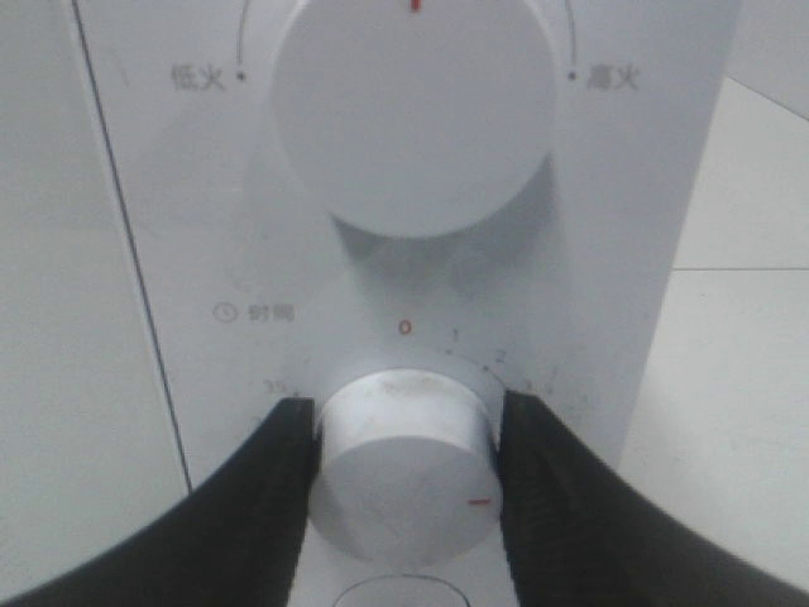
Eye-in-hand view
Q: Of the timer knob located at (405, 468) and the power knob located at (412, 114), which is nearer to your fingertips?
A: The timer knob
